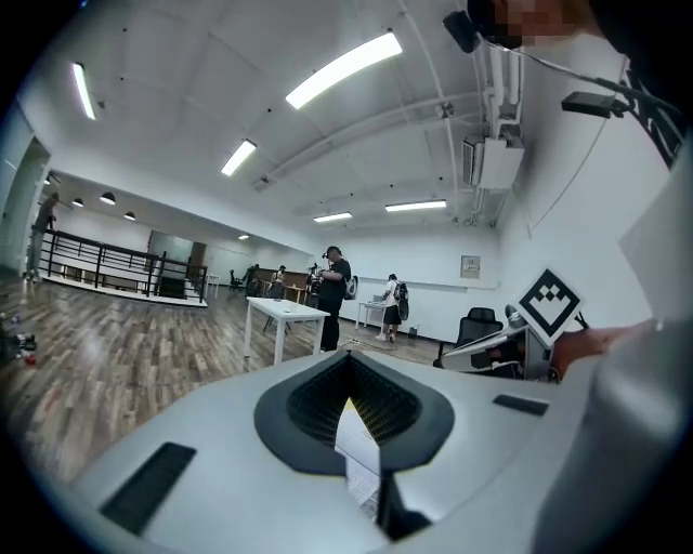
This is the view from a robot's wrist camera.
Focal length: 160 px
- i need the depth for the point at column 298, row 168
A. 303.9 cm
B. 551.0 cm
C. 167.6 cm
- A. 303.9 cm
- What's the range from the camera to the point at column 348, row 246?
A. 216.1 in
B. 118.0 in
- A. 216.1 in
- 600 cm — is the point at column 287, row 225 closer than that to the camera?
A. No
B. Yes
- B. Yes
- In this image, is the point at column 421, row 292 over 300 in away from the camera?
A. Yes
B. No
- B. No
